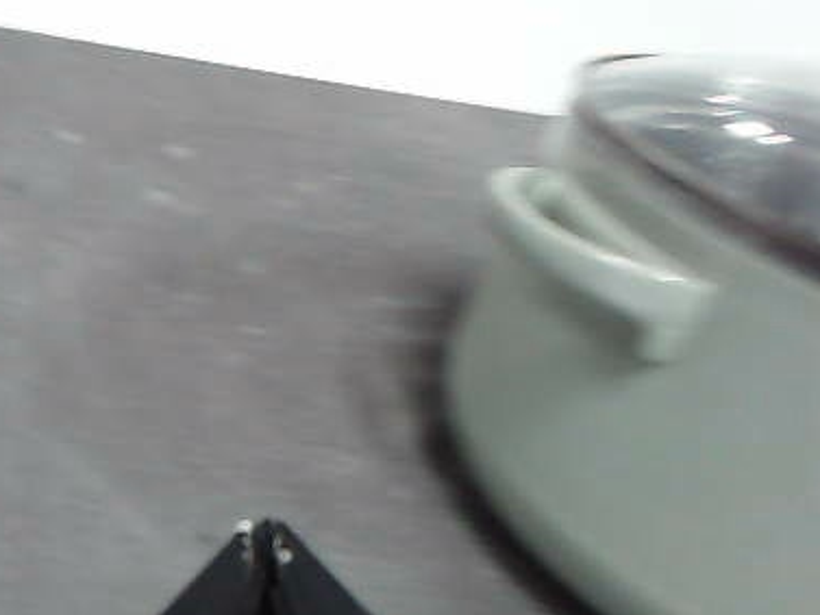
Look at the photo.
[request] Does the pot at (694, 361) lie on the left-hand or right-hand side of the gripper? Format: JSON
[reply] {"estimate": "right"}
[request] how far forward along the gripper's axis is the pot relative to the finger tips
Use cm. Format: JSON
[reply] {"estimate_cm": 12.7}
